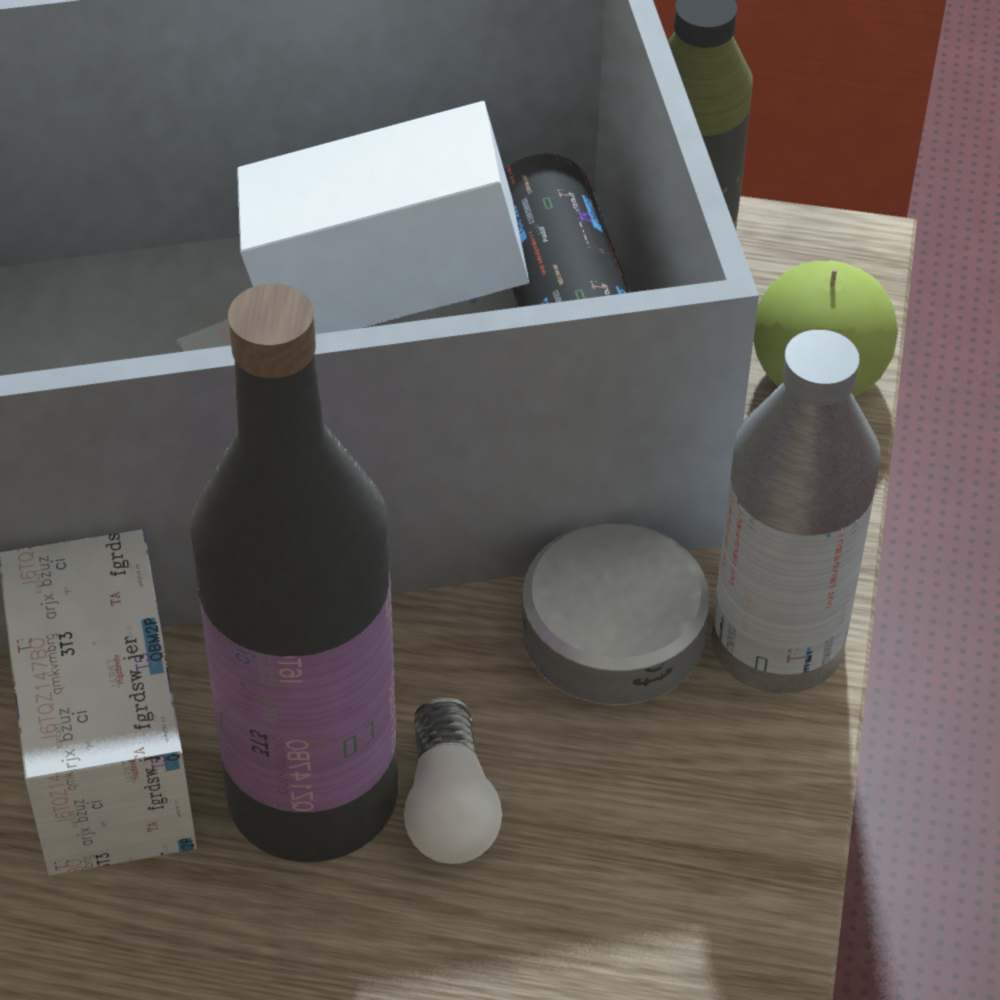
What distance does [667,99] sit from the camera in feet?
3.785

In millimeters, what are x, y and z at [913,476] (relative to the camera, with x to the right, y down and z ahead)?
(383, -22, 2332)

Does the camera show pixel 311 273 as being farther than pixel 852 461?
Yes

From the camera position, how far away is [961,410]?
238.6 cm

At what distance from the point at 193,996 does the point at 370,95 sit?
1.558 feet

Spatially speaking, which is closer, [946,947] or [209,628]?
[209,628]

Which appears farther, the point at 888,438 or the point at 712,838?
the point at 888,438

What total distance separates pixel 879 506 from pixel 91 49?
0.442m

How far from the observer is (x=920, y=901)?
6.696 ft

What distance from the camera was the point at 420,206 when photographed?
1.134m

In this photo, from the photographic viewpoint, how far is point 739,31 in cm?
169.8

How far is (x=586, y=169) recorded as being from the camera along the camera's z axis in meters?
1.343

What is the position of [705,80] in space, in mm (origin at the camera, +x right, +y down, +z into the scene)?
(101, -207, 1240)

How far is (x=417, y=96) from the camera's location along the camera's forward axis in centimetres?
128.1

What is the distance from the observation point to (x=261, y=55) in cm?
124.2

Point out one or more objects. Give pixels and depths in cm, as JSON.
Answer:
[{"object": "can", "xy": [614, 613], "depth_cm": 113.3}, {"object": "box", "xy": [95, 703], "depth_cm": 105.0}]

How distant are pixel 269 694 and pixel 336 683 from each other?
1.06 inches

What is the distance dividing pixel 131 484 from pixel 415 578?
6.11 inches
